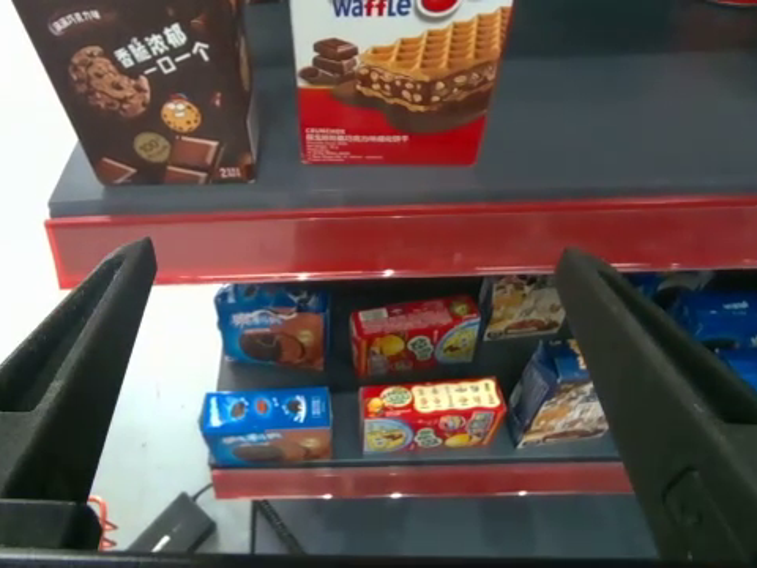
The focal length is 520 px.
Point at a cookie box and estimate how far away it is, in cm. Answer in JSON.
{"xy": [420, 415], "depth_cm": 52.4}
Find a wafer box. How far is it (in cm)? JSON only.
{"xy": [396, 56], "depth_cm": 22.2}
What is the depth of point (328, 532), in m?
0.859
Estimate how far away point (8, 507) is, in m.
0.065
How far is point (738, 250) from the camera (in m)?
0.278
